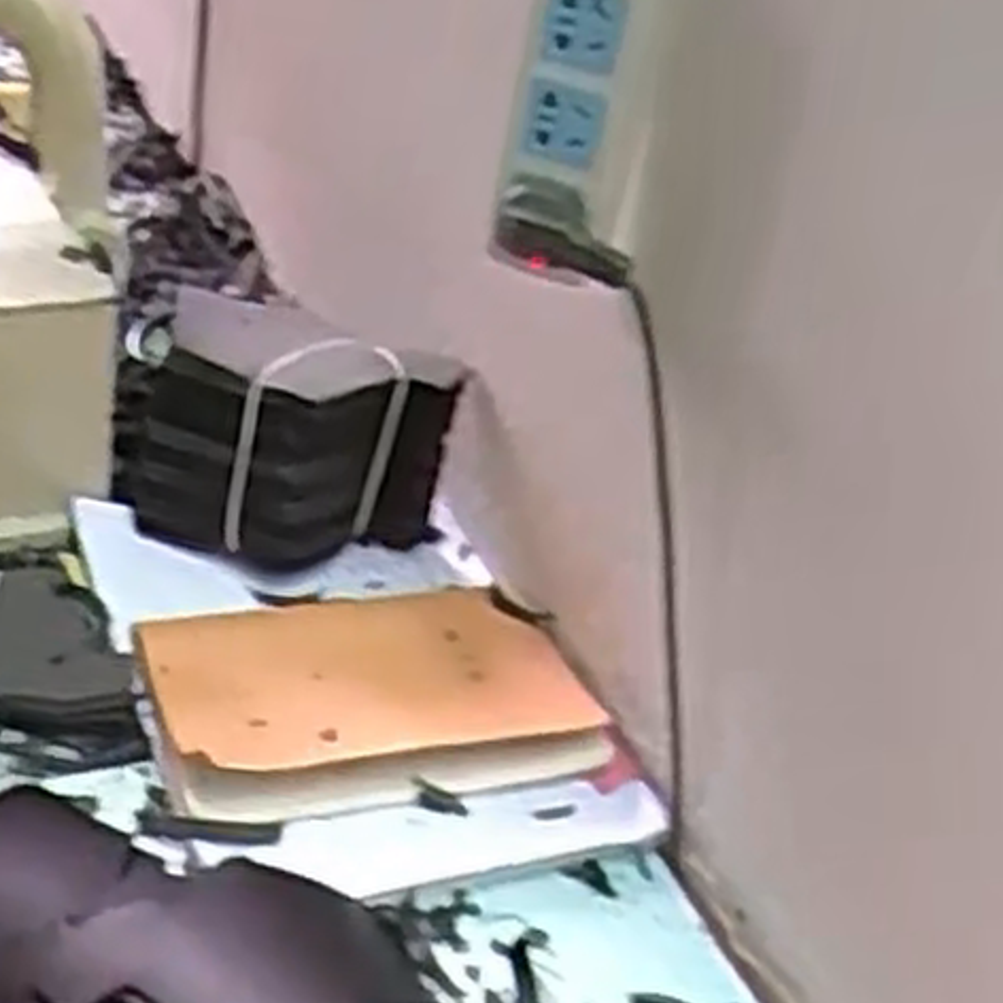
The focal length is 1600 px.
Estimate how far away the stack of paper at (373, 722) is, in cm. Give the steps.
Edge pixels: (155, 753), (597, 700)
True size: about 21.6 cm
Size in pixels = sqrt((597 - 155)^2 + (753 - 700)^2) = 445 px
Depth = focal length * true size / size in pixels = 1600 * 21.6 / 445 = 77.7 cm
